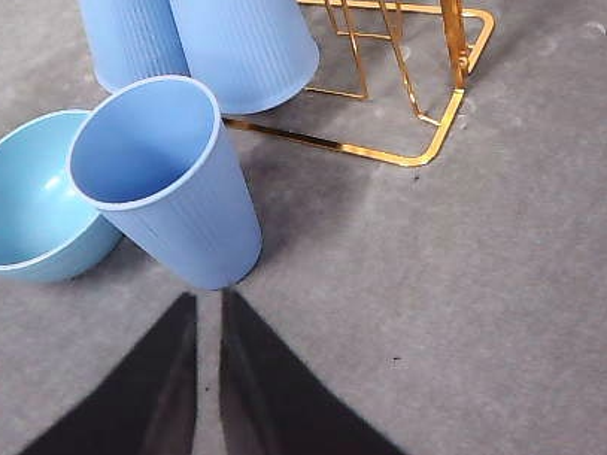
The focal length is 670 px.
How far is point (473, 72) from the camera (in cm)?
41.3
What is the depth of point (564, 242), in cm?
32.8
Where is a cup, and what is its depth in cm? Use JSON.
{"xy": [152, 158], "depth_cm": 37.7}
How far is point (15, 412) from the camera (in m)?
0.386
